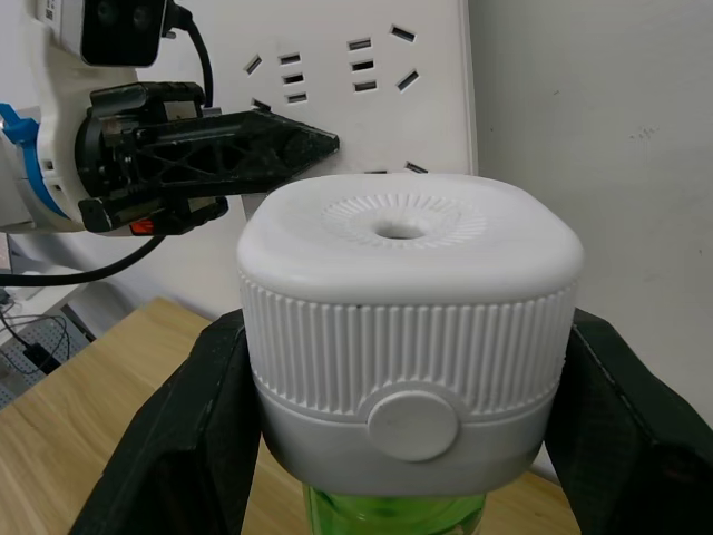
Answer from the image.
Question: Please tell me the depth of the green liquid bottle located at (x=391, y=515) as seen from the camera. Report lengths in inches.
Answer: It's roughly 3.1 inches from the lens.

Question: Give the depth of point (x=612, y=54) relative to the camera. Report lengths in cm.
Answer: Approximately 14.6 centimeters.

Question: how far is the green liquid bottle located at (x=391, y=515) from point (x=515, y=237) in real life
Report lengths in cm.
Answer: roughly 5.5 centimeters

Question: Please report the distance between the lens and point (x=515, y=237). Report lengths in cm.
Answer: I'd say 6.8 centimeters.

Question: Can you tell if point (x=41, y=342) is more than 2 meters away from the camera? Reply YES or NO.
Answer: NO

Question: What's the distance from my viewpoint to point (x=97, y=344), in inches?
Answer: That's 22.6 inches.

